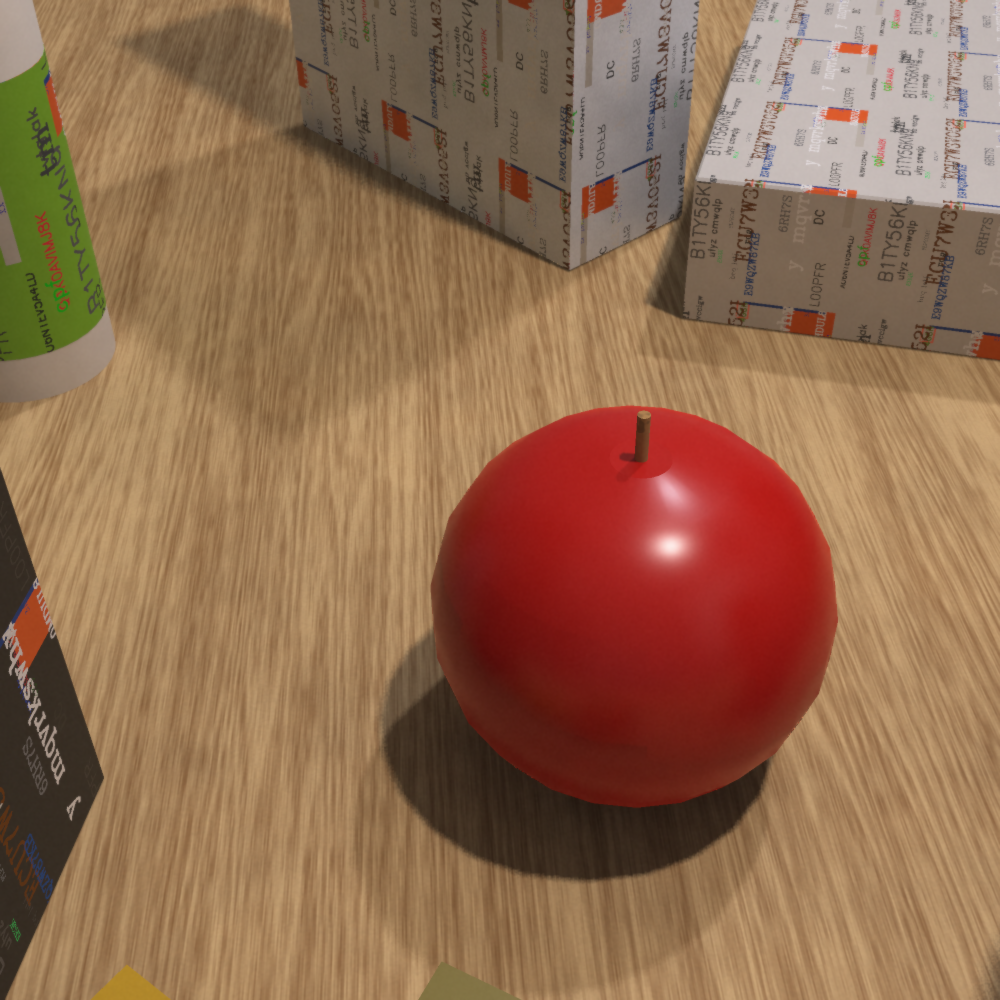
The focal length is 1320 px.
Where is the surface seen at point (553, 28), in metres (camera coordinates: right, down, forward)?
(0.016, -0.143, 0.398)

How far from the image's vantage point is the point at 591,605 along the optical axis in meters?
0.232

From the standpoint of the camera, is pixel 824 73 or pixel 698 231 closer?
pixel 698 231

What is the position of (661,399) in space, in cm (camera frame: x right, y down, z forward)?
(4.8, -3.0, 38.9)

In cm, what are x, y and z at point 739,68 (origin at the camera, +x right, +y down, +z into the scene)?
(8.2, -14.8, 45.1)

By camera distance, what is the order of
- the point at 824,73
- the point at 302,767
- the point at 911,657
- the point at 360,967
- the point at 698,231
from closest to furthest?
the point at 360,967 → the point at 302,767 → the point at 911,657 → the point at 698,231 → the point at 824,73

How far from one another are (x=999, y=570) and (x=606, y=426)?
0.133m

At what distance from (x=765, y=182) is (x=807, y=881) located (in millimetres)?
211

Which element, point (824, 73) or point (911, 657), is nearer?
point (911, 657)

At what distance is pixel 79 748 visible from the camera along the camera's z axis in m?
0.271

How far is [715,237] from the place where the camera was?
400mm

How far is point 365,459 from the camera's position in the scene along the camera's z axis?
1.213ft

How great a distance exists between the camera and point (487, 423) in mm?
382

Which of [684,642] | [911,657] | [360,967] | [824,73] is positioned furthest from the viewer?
[824,73]

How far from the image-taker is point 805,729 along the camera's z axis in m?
0.294

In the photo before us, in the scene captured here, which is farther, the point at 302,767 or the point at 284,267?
the point at 284,267

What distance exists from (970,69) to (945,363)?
11.7 centimetres

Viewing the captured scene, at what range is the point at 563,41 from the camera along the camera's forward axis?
0.398 metres

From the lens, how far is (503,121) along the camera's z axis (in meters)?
0.436

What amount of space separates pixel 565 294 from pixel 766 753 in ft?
0.712

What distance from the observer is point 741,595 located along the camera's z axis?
23.4cm

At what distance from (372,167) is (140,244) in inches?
3.80

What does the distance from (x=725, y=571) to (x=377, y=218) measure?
281 millimetres
